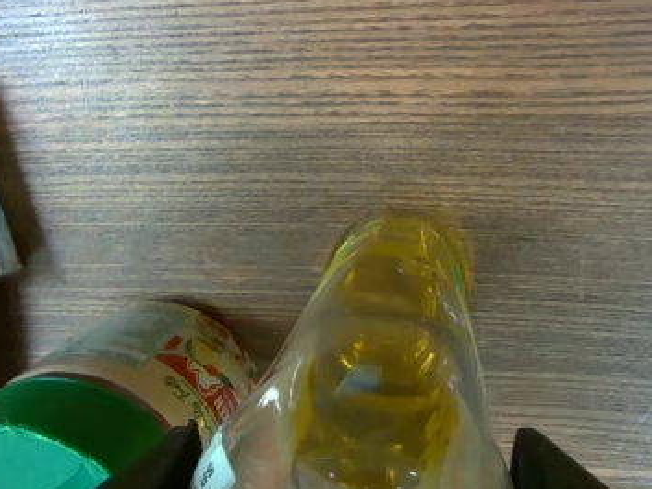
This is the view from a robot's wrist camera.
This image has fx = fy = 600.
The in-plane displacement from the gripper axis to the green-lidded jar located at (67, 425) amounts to 6.3 centimeters to the left and 2.1 centimeters down.
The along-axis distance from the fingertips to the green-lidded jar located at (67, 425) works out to 3.0 centimeters.
